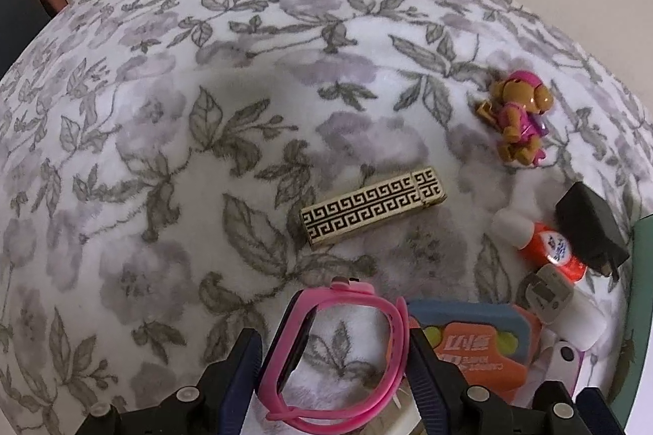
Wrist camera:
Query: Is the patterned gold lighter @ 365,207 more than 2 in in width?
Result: no
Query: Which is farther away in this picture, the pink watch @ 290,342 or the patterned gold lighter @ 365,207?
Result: the patterned gold lighter
